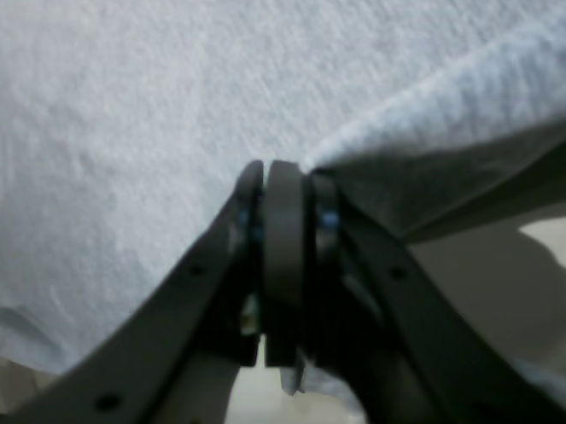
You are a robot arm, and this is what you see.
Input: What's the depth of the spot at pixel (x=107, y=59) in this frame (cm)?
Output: 29.3 cm, roughly.
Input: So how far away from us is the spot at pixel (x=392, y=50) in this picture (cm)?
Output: I'd say 17.5 cm.
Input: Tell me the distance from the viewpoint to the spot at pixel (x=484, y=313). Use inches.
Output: 6.5 in, roughly.
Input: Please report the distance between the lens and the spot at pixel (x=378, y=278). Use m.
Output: 0.079 m, roughly.
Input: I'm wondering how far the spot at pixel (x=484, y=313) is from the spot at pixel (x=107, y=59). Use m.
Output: My estimate is 0.255 m.
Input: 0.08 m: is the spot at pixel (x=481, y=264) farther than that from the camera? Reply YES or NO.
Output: YES
